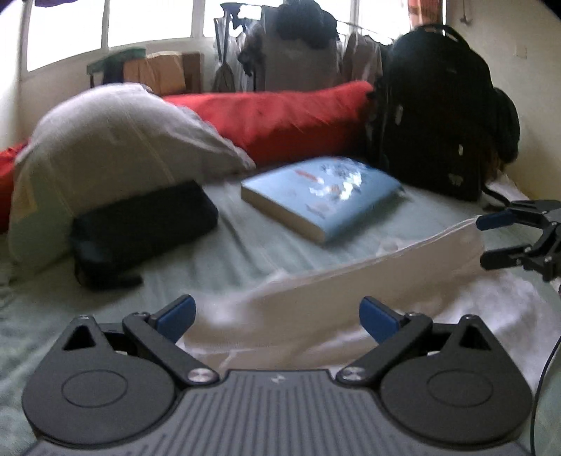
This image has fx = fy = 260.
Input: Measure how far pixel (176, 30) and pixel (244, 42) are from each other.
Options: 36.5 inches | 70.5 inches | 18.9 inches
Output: 36.5 inches
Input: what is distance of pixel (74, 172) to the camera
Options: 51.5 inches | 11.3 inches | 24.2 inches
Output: 11.3 inches
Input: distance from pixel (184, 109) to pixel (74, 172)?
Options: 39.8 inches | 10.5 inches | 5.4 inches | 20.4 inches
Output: 10.5 inches
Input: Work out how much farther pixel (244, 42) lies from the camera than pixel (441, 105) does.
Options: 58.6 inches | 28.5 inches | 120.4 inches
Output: 28.5 inches
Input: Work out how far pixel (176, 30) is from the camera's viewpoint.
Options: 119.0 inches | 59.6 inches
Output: 59.6 inches
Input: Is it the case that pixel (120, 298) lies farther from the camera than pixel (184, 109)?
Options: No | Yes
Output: No
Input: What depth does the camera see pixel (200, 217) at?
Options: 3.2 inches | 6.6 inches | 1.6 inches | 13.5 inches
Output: 13.5 inches
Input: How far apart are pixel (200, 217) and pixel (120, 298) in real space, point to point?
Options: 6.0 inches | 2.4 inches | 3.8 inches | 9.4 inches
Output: 6.0 inches
